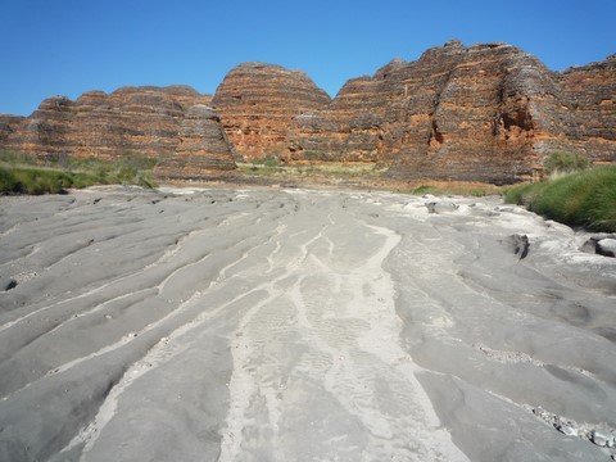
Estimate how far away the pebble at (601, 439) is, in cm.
168.5
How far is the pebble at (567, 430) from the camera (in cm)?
176.8
